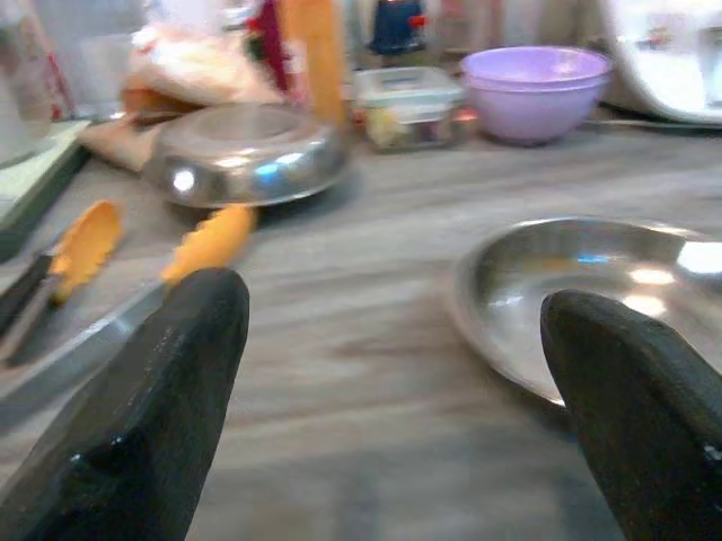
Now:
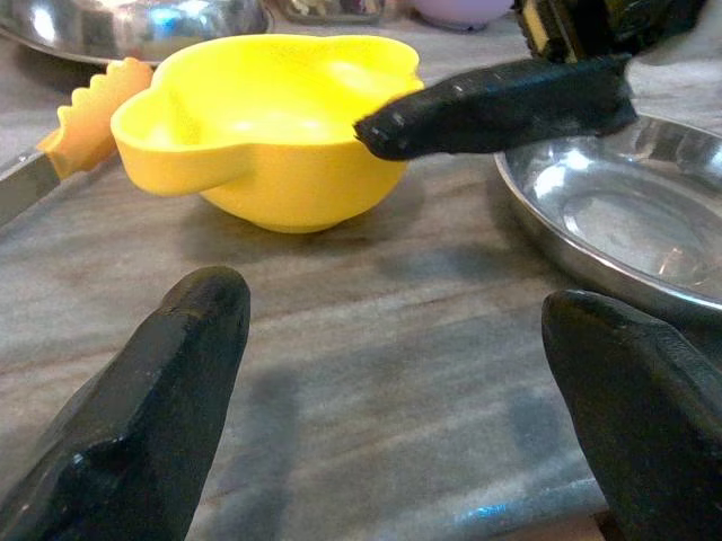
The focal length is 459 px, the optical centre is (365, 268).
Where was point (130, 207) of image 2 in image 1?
hidden
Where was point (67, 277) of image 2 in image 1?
hidden
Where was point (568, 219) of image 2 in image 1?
hidden
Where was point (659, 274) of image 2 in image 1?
hidden
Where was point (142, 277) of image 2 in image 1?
hidden
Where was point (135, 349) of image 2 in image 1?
on the gripper
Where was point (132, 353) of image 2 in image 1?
on the gripper
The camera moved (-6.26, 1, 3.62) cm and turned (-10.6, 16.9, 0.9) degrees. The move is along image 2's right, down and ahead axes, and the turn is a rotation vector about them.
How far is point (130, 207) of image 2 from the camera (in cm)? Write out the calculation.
Same point in image 1: hidden, so can't triangulate
Estimated depth: about 20.0 cm
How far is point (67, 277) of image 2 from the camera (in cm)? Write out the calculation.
Same point in image 1: hidden, so can't triangulate
Estimated depth: about 16.9 cm
